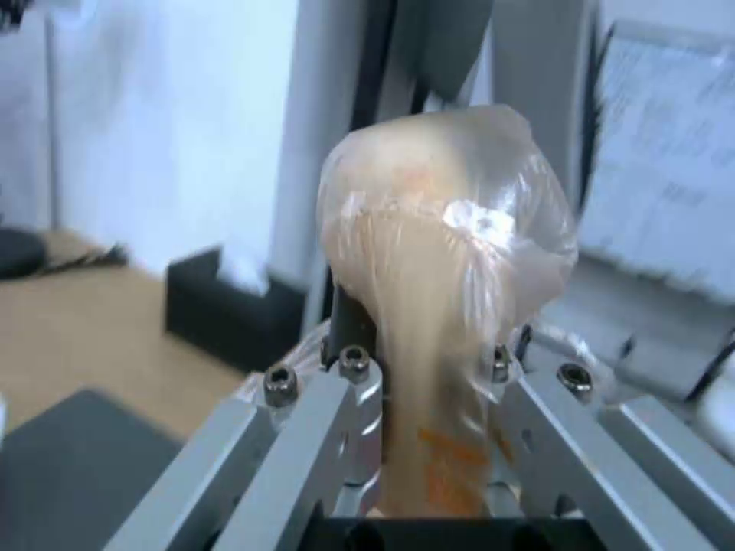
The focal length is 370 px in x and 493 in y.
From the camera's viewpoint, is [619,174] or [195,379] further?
[619,174]

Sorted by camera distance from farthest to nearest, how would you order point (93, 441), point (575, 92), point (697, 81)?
point (697, 81) → point (575, 92) → point (93, 441)

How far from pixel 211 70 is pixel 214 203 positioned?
0.177 metres

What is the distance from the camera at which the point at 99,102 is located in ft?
2.469

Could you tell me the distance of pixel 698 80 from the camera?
2.153 metres

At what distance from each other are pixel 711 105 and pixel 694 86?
0.424 ft

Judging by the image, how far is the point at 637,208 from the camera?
2.358 metres

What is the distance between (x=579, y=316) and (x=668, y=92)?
1.189m

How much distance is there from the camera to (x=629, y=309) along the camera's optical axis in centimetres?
262.1

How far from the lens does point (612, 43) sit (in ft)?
7.354

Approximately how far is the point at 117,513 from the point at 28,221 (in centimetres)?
70.9

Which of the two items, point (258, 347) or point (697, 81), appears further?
point (697, 81)

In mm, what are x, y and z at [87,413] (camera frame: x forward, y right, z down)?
(460, -348, 130)

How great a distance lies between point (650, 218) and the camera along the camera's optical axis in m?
2.347

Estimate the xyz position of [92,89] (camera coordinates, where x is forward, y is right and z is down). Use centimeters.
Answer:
(75.2, -56.0, -28.0)

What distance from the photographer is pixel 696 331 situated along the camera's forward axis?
8.283ft

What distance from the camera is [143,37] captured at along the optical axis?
68.8 centimetres

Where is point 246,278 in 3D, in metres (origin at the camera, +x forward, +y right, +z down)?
(0.632, -0.207, 0.006)

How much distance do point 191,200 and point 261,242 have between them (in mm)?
164

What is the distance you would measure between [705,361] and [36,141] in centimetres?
353.9

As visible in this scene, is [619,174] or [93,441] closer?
[93,441]

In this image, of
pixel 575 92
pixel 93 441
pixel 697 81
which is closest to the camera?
pixel 93 441

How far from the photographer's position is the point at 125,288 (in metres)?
0.711
